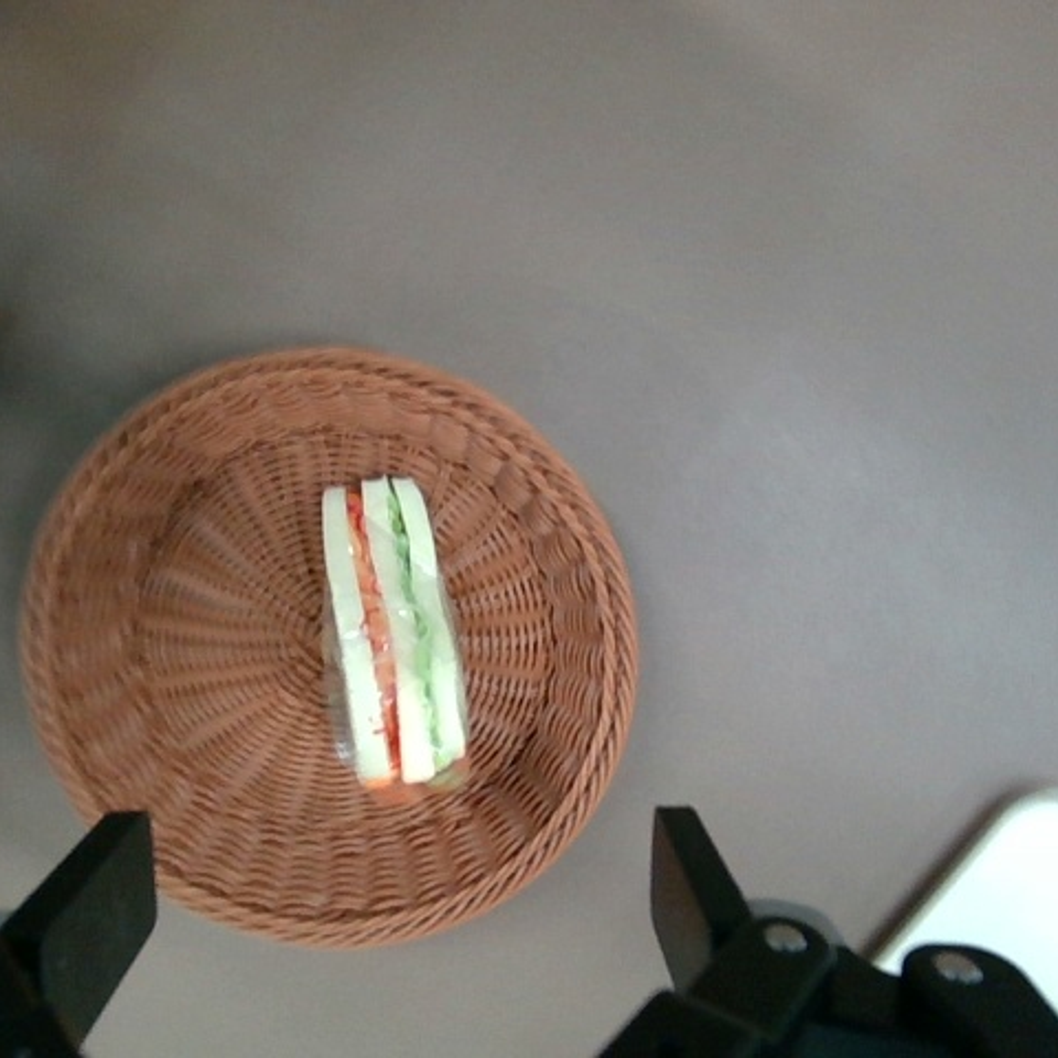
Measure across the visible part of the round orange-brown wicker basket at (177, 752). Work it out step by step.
Real span ≈ 29.2 cm
Opposite edges: (106, 435), (559, 854)
Span in the image = √((559 − 106)² + (854 − 435)²) = 617 px
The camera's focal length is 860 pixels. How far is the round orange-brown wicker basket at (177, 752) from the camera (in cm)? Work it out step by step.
Depth = focal length × real span ÷ span in the image = 860 × 29.2 ÷ 617 = 40.7 cm
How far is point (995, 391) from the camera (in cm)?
44.4
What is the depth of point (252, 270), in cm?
43.4
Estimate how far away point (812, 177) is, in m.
0.43
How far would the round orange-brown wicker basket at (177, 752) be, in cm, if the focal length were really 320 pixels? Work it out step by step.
Depth = focal length × real span ÷ span in the image = 320 × 29.2 ÷ 617 = 15.1 cm
